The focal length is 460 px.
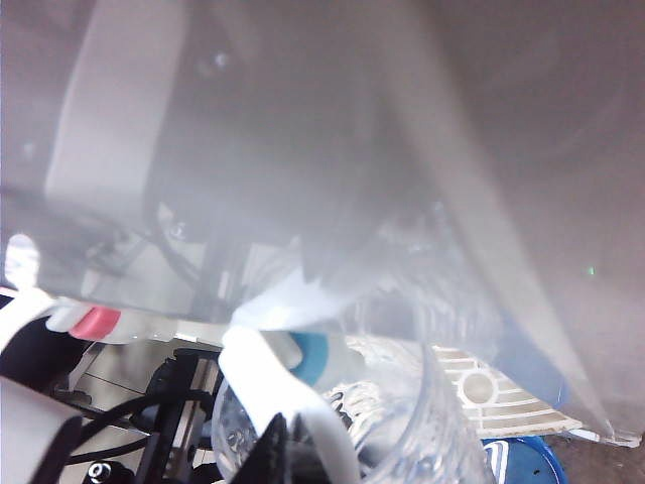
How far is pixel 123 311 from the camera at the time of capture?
0.193 metres

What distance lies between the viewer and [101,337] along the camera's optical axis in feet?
0.628

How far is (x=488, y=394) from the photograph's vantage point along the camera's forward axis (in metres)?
0.274

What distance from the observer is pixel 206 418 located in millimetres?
185

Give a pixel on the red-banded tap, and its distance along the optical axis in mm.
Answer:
[93, 323], 186 mm

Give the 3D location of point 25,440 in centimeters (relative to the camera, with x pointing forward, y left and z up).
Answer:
(9.1, 6.0, -4.0)

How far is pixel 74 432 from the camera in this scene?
0.102 meters

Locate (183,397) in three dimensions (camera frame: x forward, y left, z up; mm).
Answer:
(178, 56, -61)

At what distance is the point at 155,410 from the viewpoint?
181 mm

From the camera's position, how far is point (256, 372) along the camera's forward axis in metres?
0.110

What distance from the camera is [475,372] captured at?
0.923 ft

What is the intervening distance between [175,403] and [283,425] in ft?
0.340

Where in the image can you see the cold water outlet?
[313, 354]
